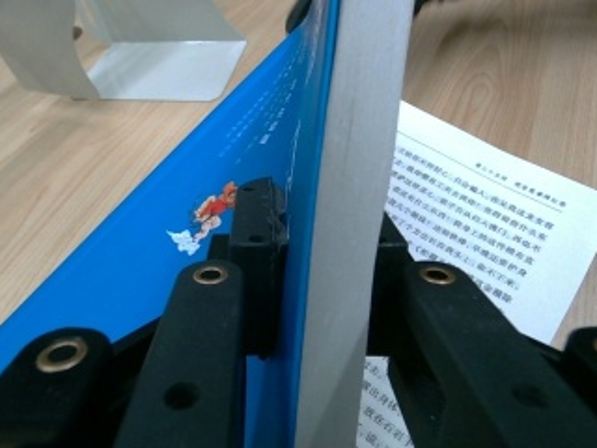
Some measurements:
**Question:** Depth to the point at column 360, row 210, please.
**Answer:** 0.076 m

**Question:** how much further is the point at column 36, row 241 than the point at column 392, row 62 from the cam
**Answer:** 0.155 m

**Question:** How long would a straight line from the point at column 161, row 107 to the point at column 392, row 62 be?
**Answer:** 0.263 m

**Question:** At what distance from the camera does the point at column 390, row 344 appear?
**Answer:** 0.086 m

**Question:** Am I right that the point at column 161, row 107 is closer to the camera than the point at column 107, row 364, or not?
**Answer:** No

